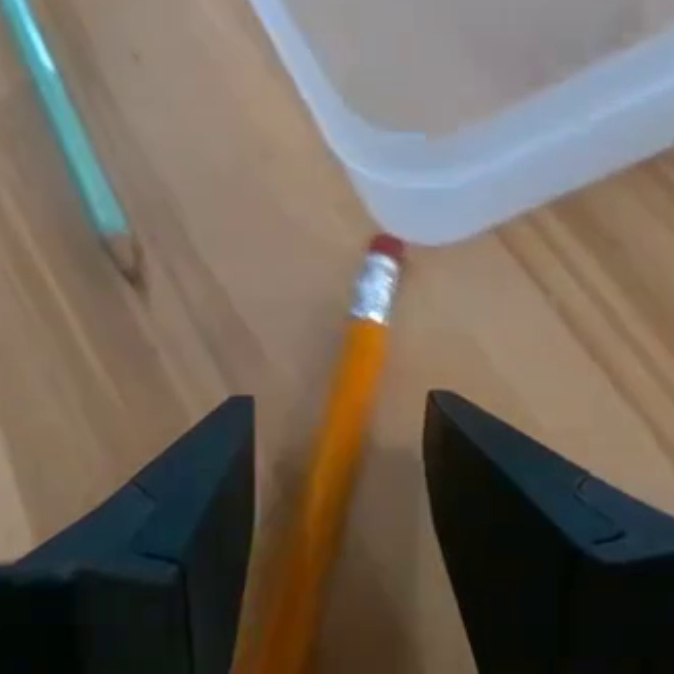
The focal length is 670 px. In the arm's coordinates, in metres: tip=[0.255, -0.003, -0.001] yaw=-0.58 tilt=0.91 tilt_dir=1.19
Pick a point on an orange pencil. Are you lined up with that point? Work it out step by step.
Orange pencil: at (348, 379)
Going straight down, the gripper lands at: (347, 446)
Error right in the image ≈ 0.000 m
Error up in the image ≈ 0.012 m
Image right, in the arm's axes = (cos(yaw), sin(yaw)) = (cos(-0.58), sin(-0.58)) = (0.836, -0.548)
Image up, in the arm's axes = (-sin(yaw), cos(yaw)) = (0.548, 0.836)
Move = error right × image right + error up × image up = 0.000 × (0.836, -0.548) + 0.012 × (0.548, 0.836) = (0.007, 0.010) m
Target = tip + move = (0.255, -0.003) + (0.007, 0.010) = (0.262, 0.007) m
Distance to move = √(0.007² + 0.010²) = 0.012 m
Lined up (within 0.02 m)? 0.012 < 0.02, so yes
